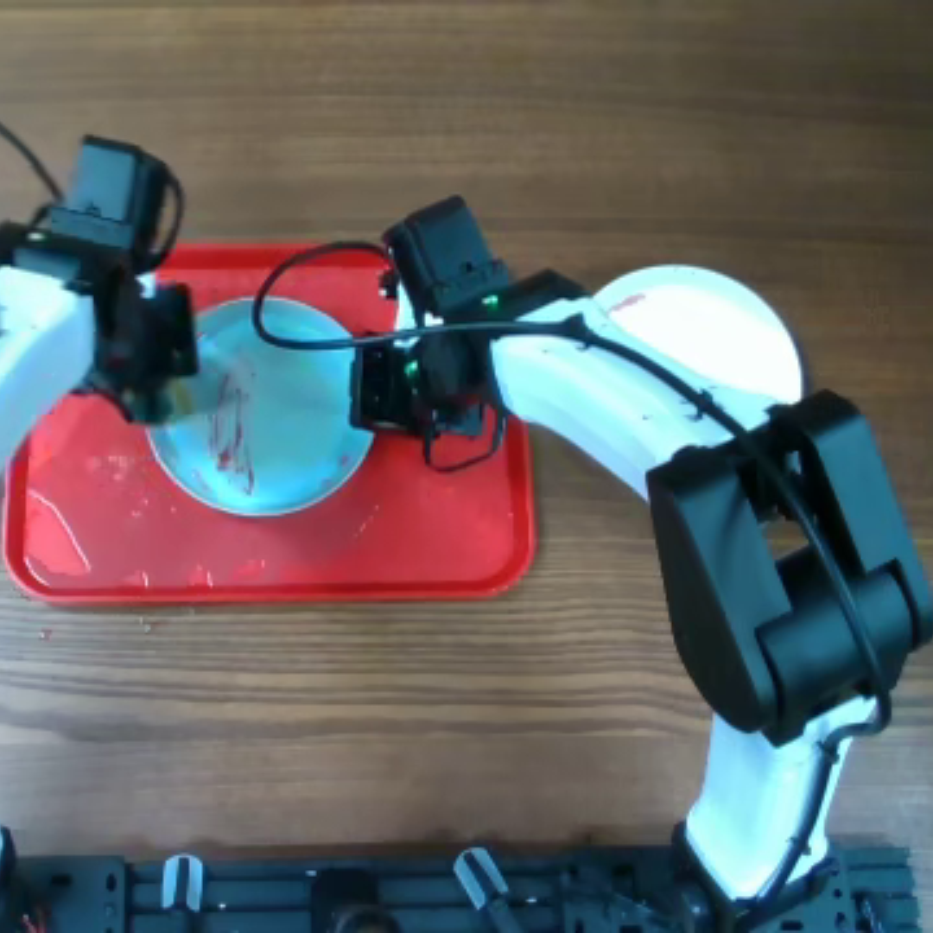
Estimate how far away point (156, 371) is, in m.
0.803
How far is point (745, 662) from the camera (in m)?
0.490
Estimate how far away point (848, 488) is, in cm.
49.6
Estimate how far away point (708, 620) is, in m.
0.502
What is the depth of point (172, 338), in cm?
80.3
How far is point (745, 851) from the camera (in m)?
0.636
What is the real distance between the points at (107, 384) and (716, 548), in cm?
44.9
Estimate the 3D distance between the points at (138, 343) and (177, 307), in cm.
6.2
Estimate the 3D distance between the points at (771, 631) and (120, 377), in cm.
46.3
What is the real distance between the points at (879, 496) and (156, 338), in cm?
46.0
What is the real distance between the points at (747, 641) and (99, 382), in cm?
46.9
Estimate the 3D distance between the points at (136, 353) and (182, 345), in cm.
4.8
